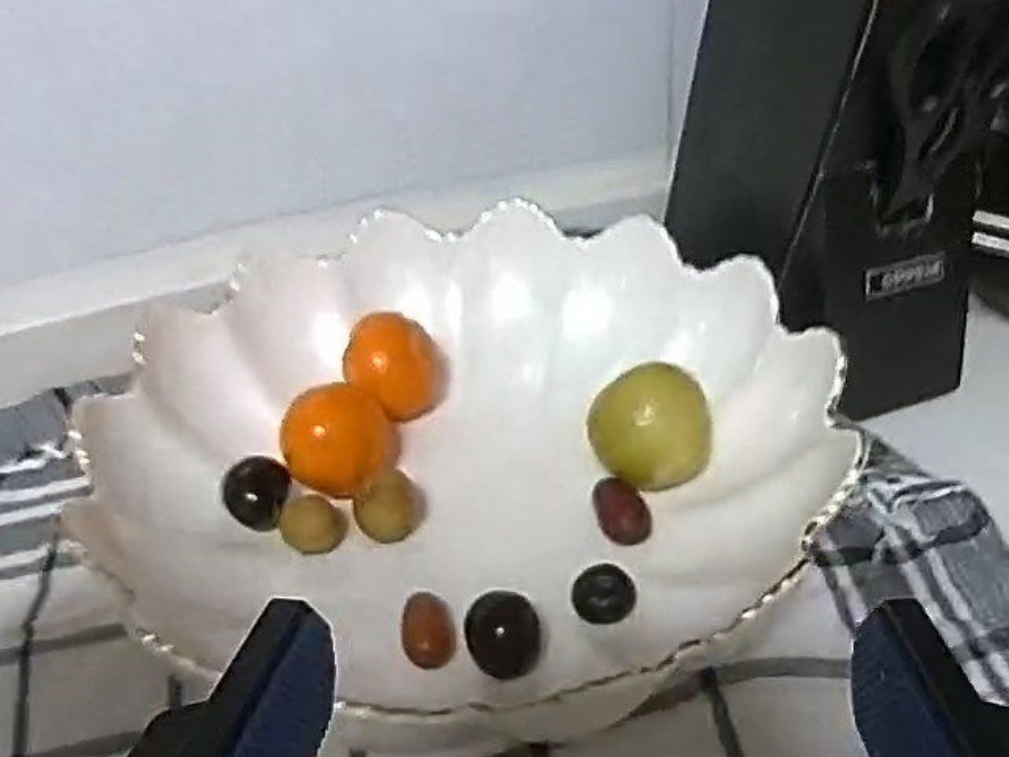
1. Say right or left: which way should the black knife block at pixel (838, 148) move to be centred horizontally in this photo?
Left
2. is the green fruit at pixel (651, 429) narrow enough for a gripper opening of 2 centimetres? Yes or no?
No
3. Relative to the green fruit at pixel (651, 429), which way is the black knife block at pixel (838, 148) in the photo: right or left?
Right
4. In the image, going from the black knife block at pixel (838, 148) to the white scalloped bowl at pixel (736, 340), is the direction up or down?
Down
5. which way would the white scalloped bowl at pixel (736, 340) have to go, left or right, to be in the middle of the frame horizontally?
Left
